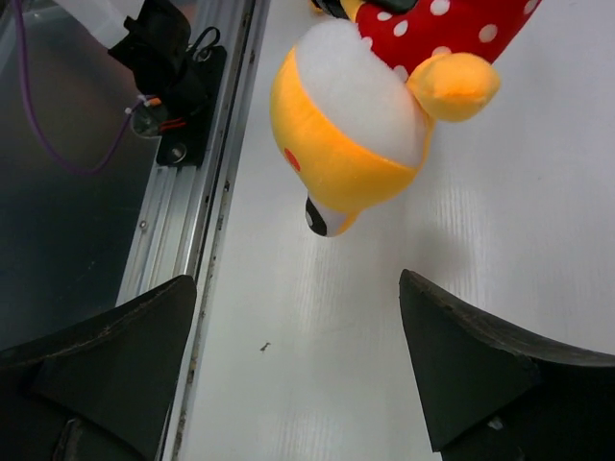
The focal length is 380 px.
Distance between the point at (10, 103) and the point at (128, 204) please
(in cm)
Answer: 38.5 cm
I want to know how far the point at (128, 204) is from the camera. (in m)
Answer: 0.514 m
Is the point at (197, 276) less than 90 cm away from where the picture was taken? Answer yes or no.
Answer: Yes
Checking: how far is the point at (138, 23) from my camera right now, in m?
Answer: 0.398 m
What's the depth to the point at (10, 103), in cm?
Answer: 67.4 cm
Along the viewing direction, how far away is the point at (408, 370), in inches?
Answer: 13.7 in
